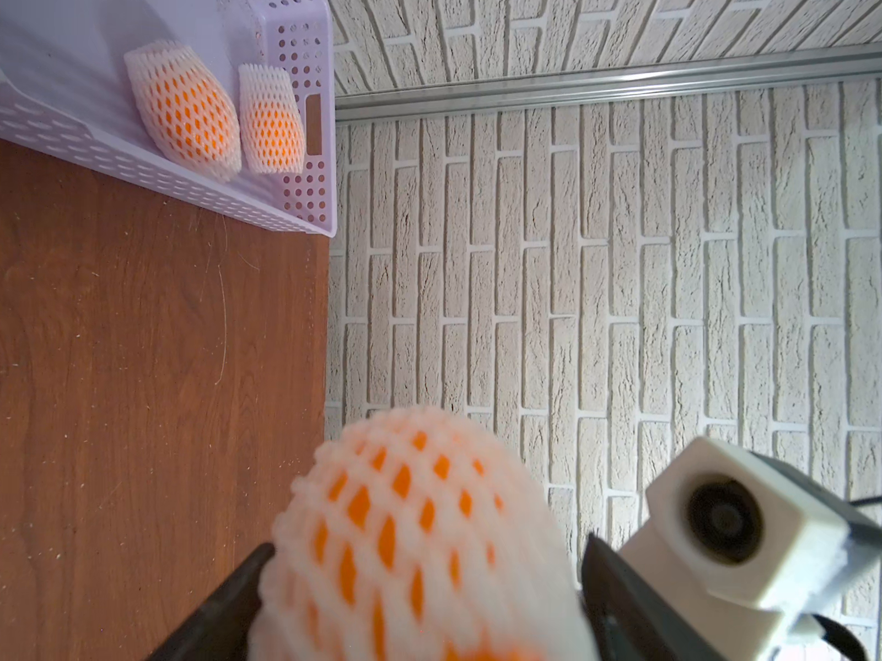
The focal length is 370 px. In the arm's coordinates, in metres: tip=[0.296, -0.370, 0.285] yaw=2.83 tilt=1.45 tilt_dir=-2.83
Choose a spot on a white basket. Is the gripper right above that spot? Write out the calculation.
White basket: pixel (39, 84)
Going straight down, the gripper lands: left of the image
Offset right in the image ~ 0.065 m
Offset up in the image ~ 0.218 m
Image right, in the arm's axes = (cos(yaw), sin(yaw)) = (cos(2.83), sin(2.83)) = (-0.952, 0.307)
Image up, in the arm's axes = (-sin(yaw), cos(yaw)) = (-0.307, -0.952)
Move = offset right * image right + offset up * image up = 0.065 * (-0.952, 0.307) + 0.218 * (-0.307, -0.952) = (-0.129, -0.188) m
Target = tip + move = (0.296, -0.370) + (-0.129, -0.188) = (0.167, -0.558) m
Distance to move = sqrt((-0.129)**2 + (-0.188)**2) = 0.228 m
Lined up (within 0.02 m)? 0.228 >= 0.02, so no
